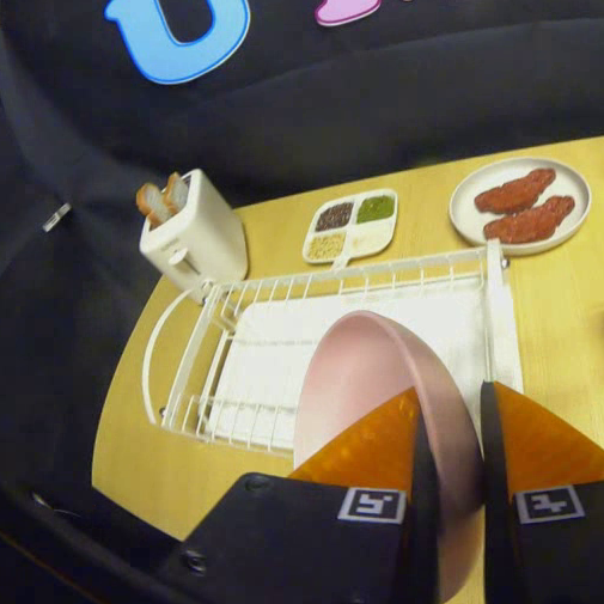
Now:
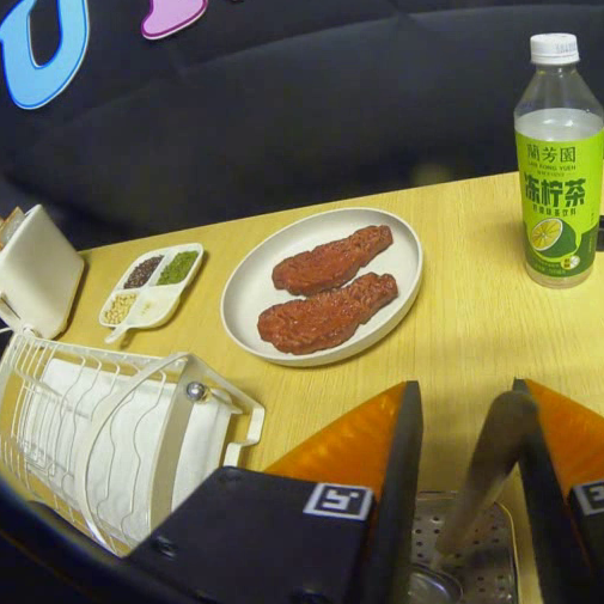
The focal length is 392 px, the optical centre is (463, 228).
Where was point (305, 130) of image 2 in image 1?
[461, 104]
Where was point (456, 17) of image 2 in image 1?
[571, 26]
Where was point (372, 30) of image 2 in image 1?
[514, 32]
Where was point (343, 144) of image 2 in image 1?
[489, 114]
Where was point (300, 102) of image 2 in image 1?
[459, 82]
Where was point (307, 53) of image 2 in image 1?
[466, 46]
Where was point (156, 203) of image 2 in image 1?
[317, 162]
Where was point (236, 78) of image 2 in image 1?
[407, 62]
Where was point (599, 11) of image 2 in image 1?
out of view
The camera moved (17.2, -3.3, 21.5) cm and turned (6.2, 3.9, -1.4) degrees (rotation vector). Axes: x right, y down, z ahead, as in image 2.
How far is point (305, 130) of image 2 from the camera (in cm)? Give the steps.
Same point in image 1: (461, 104)
Lens distortion: too large to triangulate
Depth by eye ≈ 49.4 cm
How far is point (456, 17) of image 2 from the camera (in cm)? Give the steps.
Same point in image 1: (571, 26)
Lens distortion: too large to triangulate
Depth by eye ≈ 44.2 cm
